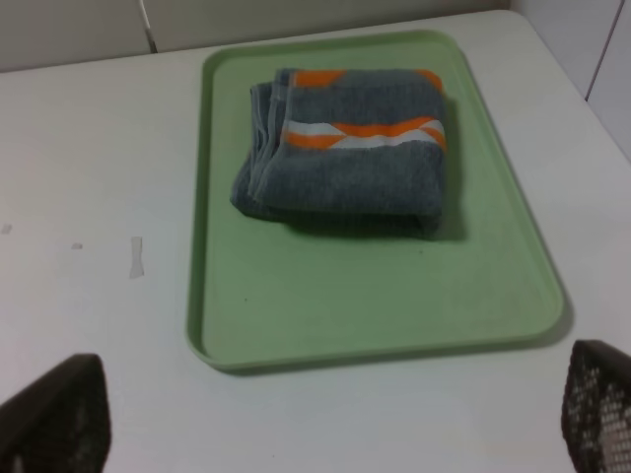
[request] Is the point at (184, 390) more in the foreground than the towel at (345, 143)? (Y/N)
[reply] Y
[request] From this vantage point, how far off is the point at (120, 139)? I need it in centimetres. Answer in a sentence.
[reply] The range from the camera to the point at (120, 139) is 55.7 centimetres.
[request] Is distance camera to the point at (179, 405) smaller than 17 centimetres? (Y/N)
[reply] N
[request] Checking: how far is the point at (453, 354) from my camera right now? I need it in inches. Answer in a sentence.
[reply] From where the picture was taken, the point at (453, 354) is about 16.0 inches away.
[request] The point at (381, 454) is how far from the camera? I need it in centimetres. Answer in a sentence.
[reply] The estimated depth of the point at (381, 454) from the camera is 36.6 centimetres.
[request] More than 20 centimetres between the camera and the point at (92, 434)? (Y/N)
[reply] N
